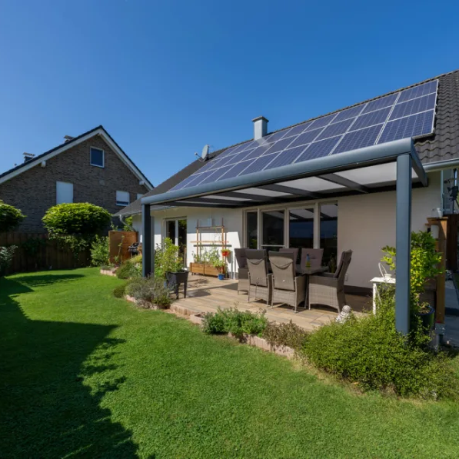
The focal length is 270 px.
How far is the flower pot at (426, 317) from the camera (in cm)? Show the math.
Opposite edges: (427, 304), (427, 331)
Physical size ~ 33.3 cm
Size in pixels = 331 - 304 = 27 px
Distance = focal length * physical size / size in pixels = 270 * 33.3 / 27 = 333.0 cm
